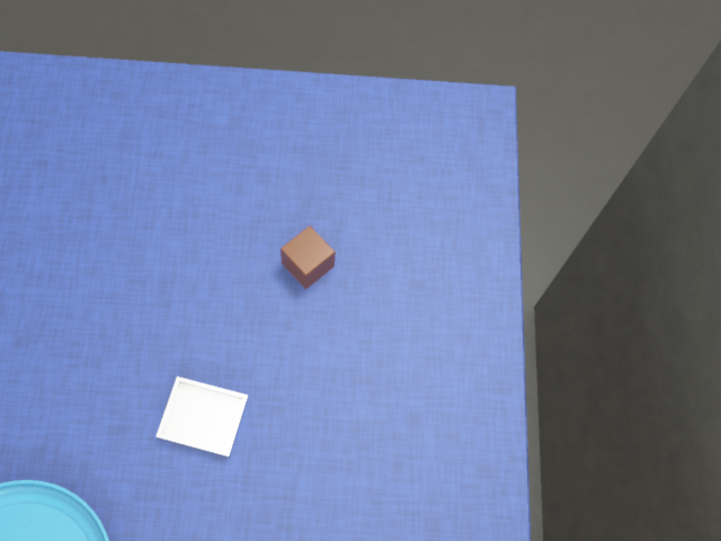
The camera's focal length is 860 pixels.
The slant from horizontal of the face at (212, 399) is 1°.
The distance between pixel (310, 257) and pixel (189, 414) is 18.9 cm.
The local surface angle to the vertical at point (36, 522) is 90°.
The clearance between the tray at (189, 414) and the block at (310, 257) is 12.5 cm.
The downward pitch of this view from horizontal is 67°.
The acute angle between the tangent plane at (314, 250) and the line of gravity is 90°.
